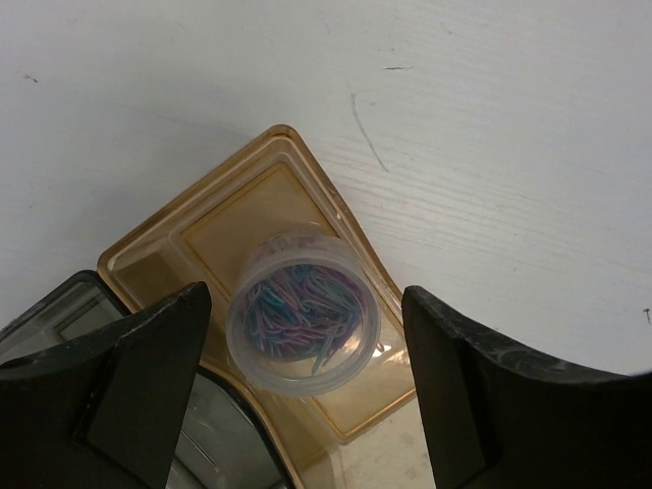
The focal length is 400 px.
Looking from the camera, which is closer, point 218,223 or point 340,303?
point 340,303

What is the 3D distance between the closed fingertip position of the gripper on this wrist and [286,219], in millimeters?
56

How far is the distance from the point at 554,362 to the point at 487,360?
0.044 ft

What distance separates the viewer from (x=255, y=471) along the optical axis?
0.724 ft

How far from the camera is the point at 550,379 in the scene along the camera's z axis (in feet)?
0.200

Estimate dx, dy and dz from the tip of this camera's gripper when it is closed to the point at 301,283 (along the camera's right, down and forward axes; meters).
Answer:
(-0.002, -0.003, 0.009)

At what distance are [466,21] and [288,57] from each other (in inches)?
3.35

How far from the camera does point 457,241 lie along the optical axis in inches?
8.11

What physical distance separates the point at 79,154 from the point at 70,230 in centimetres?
3.7

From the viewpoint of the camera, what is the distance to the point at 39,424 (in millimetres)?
62

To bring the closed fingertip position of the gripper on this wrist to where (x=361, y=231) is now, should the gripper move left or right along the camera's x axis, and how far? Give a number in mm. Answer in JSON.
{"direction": "right", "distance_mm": 27}

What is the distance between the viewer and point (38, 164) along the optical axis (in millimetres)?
184

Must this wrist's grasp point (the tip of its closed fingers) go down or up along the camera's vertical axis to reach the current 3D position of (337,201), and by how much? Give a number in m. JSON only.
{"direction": "up", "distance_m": 0.040}

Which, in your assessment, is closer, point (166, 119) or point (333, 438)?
point (166, 119)

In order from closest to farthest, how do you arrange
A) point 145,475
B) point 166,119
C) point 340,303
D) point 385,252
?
point 145,475 < point 340,303 < point 166,119 < point 385,252

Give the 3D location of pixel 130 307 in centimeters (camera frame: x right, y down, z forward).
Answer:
(-6.3, 2.0, 13.3)

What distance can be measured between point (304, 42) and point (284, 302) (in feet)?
0.389

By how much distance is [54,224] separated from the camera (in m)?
0.189

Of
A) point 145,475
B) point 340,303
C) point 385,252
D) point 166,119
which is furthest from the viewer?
point 385,252

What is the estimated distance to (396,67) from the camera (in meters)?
0.188

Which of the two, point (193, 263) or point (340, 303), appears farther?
point (193, 263)

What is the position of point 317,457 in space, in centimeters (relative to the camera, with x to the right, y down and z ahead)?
(-0.1, 11.7, 22.2)

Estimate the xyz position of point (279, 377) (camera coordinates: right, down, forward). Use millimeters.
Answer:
(-15, 52, 160)

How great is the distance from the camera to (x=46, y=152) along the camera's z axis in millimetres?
183

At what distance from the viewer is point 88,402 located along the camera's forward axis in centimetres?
7.5

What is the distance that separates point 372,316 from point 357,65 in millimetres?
116

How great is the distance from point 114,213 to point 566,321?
24.4cm
